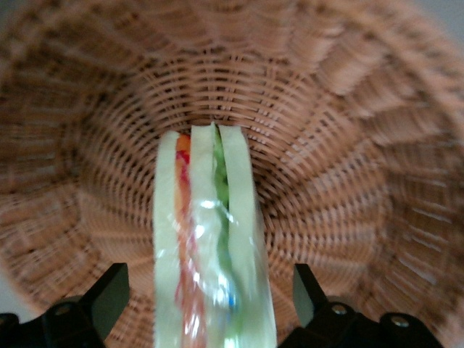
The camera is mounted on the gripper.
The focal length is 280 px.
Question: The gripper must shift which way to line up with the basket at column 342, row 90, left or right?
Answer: Right.

